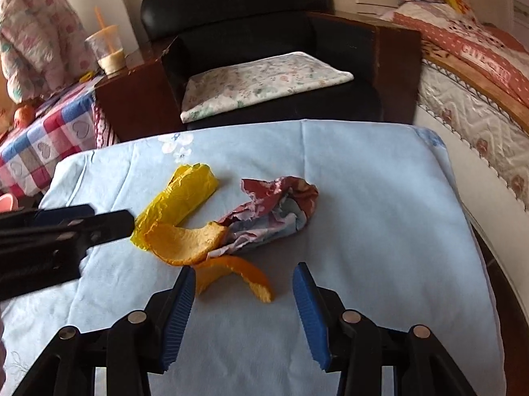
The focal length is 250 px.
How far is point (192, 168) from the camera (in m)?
0.224
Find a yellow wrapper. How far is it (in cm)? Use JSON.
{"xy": [192, 185], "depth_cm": 21.9}
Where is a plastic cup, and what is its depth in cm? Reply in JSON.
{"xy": [105, 43], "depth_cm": 44.2}
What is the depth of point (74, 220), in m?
0.111
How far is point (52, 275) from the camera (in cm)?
7.6
